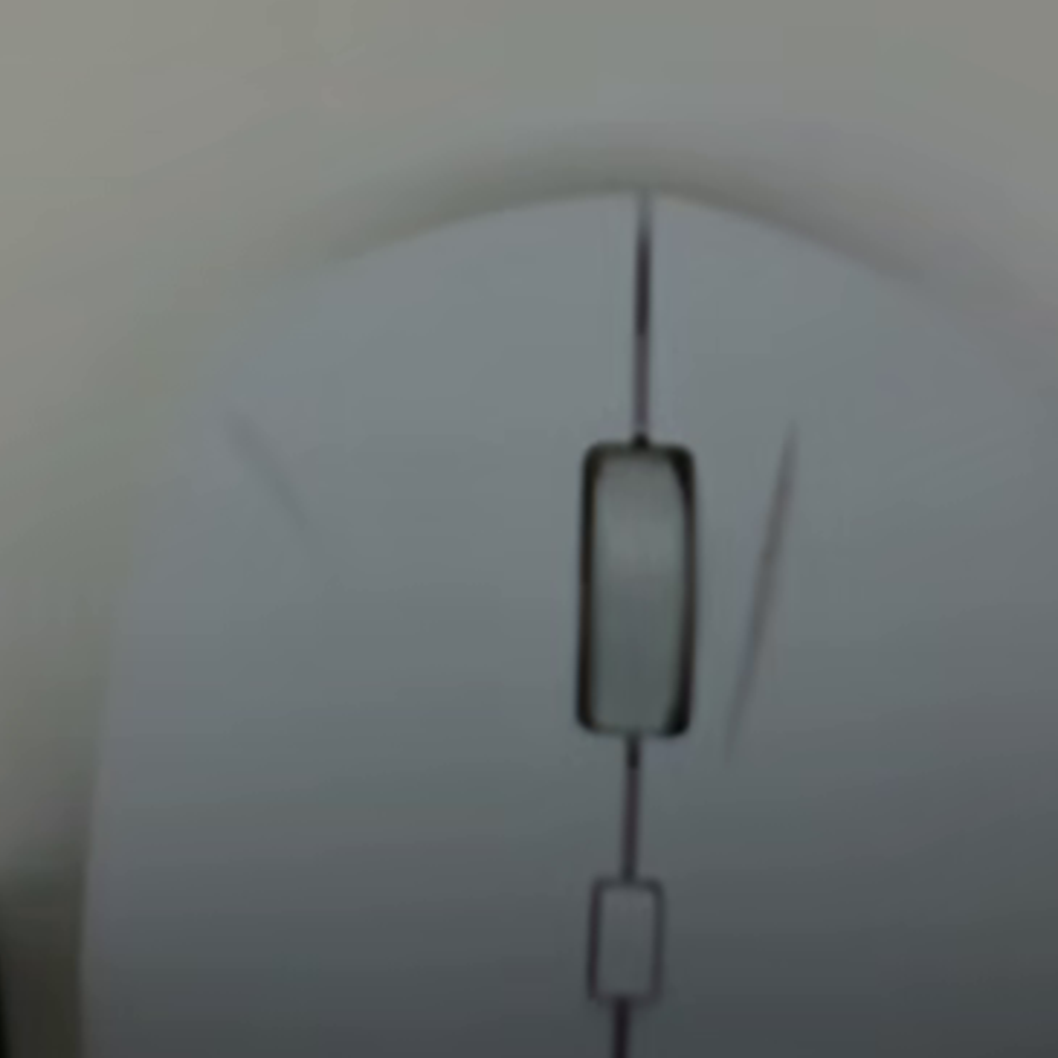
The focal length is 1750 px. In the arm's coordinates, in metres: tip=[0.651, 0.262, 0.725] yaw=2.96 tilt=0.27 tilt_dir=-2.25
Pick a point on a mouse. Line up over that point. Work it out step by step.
Mouse: at (621, 714)
Spot straight below the gripper: (569, 975)
Gap right in the image ~ -0.001 m
Gap up in the image ~ 0.025 m
Image right, in the arm's axes = (cos(yaw), sin(yaw)) = (cos(2.96), sin(2.96)) = (-0.984, 0.181)
Image up, in the arm's axes = (-sin(yaw), cos(yaw)) = (-0.181, -0.984)
Move = gap right * image right + gap up * image up = -0.001 * (-0.984, 0.181) + 0.025 * (-0.181, -0.984) = (-0.004, -0.025) m
Goal = tip + move = (0.651, 0.262) + (-0.004, -0.025) = (0.647, 0.237) m
Length of the move = sqrt((-0.004)**2 + (-0.025)**2) = 0.025 m
Lined up before moving (within 0.02 m)? 0.025 >= 0.02, so no
